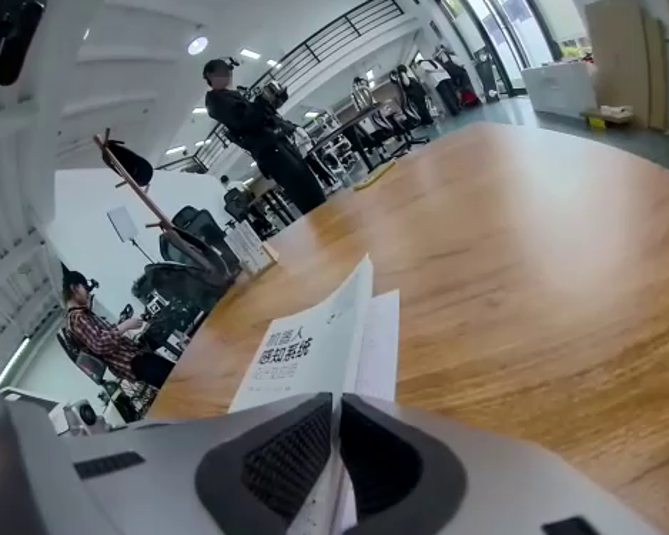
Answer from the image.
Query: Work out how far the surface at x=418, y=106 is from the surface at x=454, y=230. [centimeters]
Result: about 443.8cm
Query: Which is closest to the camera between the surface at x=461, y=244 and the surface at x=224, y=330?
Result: the surface at x=461, y=244
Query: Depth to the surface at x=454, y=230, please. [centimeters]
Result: about 22.7cm
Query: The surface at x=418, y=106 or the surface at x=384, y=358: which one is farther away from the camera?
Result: the surface at x=418, y=106
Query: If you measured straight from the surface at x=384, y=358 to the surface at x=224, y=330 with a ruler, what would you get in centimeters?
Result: about 39.6cm
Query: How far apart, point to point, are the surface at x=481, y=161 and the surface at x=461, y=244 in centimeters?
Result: about 24.5cm
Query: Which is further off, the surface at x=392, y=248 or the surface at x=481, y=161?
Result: the surface at x=481, y=161
